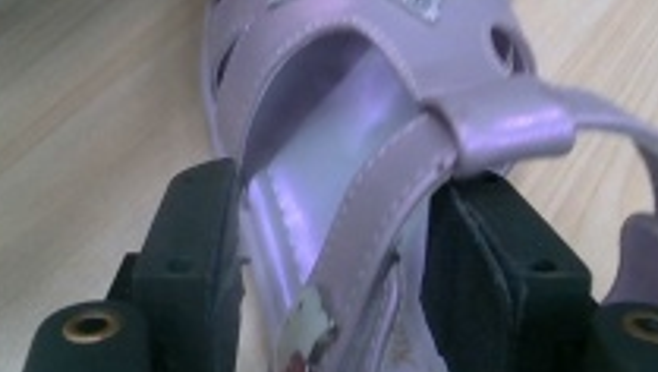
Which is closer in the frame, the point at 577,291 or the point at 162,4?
the point at 577,291

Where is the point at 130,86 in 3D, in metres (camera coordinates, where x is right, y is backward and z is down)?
(-0.050, -0.168, -0.025)

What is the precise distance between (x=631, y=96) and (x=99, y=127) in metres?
0.141

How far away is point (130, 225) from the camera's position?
0.153 meters

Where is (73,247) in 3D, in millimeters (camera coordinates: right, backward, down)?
(-57, -149, 14)

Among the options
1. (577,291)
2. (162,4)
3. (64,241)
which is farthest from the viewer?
(162,4)

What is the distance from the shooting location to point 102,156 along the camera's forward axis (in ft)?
0.521

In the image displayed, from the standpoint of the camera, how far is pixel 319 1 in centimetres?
11.2

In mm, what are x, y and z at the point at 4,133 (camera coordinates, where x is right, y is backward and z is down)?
(-78, -157, -12)

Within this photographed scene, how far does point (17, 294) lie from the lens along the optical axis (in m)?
0.142

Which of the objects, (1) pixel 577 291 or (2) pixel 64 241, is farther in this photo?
(2) pixel 64 241

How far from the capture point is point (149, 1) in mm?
179

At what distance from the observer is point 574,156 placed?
0.181m

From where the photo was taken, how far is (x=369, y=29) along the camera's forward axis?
0.105 metres

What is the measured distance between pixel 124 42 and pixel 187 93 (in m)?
0.022

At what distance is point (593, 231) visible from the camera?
0.564ft

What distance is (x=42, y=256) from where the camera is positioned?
0.146m

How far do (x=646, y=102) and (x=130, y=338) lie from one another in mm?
168

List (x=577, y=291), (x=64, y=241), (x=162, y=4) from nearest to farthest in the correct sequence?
1. (x=577, y=291)
2. (x=64, y=241)
3. (x=162, y=4)

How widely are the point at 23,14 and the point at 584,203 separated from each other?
151 mm

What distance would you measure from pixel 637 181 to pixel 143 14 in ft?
0.443

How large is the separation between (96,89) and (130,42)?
0.054 ft
